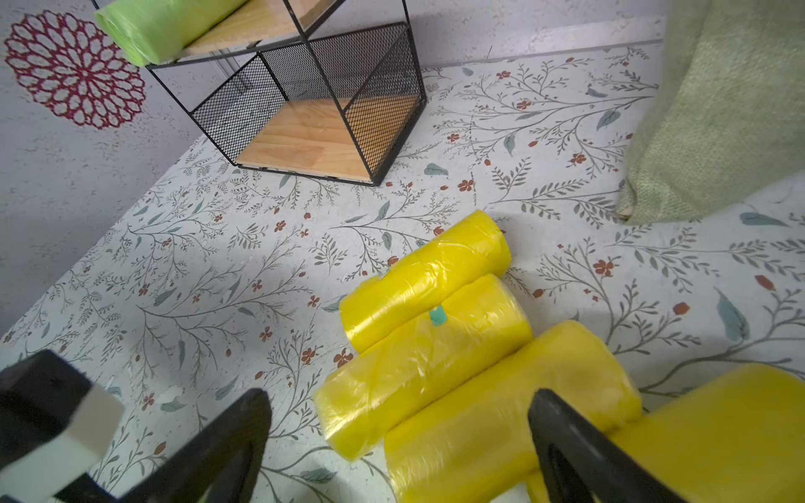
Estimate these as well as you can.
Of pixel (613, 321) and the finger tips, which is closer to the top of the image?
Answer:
Pixel (613, 321)
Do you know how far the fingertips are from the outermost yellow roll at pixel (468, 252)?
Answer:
13.2 centimetres
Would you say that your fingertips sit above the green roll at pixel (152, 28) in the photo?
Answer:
No
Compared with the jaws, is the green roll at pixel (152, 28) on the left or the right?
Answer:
Left
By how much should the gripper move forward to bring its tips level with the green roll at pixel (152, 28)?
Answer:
27.4 centimetres
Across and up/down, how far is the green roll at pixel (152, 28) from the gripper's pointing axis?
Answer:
24.8 centimetres to the left; 14.4 centimetres up
